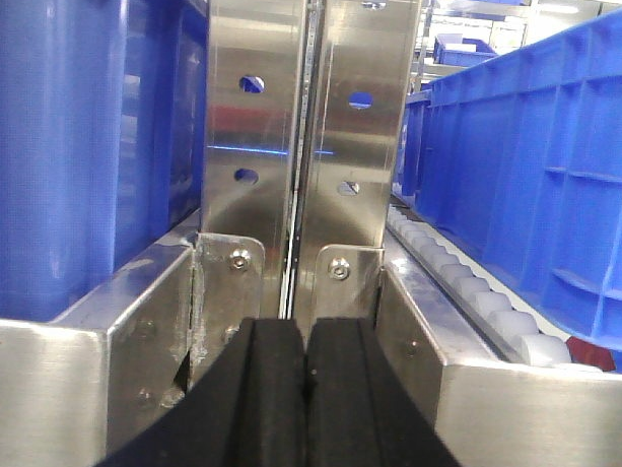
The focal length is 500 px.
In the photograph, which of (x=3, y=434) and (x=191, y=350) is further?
(x=191, y=350)

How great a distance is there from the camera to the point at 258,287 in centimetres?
28.5

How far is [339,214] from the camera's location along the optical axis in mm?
284

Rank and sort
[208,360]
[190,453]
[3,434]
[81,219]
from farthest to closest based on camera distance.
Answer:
1. [208,360]
2. [81,219]
3. [3,434]
4. [190,453]

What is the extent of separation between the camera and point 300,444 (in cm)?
7.5

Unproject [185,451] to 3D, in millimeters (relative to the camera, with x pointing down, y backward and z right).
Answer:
(29, -68, -17)

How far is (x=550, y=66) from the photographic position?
0.294 meters

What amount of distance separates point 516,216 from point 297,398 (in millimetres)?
298

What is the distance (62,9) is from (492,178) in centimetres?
30.7

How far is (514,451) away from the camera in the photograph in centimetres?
19.1

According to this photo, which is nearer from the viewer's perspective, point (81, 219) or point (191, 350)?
point (81, 219)

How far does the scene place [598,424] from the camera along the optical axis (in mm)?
191

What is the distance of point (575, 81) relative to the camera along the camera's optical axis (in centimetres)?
26.5

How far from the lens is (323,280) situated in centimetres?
28.2

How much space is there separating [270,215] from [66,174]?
0.338 feet

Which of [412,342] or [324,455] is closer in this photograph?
[324,455]

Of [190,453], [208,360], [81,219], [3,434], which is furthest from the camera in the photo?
[208,360]

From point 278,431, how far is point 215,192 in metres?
0.199

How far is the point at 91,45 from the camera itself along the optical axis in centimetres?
21.0

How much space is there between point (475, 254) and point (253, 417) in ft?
1.244

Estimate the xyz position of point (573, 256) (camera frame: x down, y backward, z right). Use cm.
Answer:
(1.2, -27.9, 14.2)

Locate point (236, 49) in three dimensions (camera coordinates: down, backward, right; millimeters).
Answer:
(-90, -239, -36)

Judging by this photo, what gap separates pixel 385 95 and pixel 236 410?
210 mm
